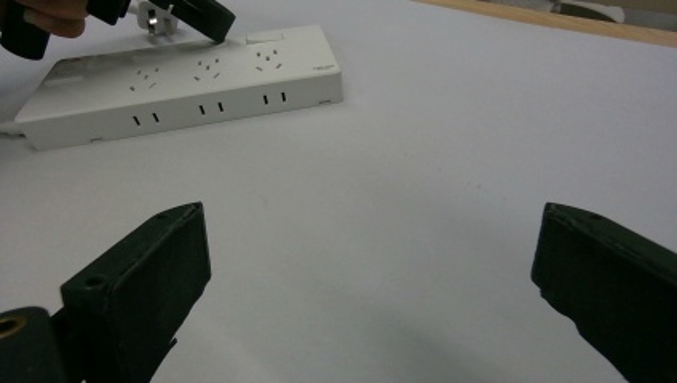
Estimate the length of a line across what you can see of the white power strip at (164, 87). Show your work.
True size ≈ 21.1 cm
Endpoints: (21, 110), (335, 61)
Size in pixels = √((335 − 21)² + (110 − 61)²) = 318 px
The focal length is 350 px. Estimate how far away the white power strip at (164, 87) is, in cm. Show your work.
Distance from the camera = focal length × true size / size in pixels = 350 × 21.1 / 318 = 23.2 cm
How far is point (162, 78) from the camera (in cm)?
24.4
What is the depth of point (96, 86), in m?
0.242
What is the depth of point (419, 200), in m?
0.187
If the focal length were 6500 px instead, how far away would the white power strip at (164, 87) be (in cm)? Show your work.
Distance from the camera = focal length × true size / size in pixels = 6500 × 21.1 / 318 = 431.3 cm
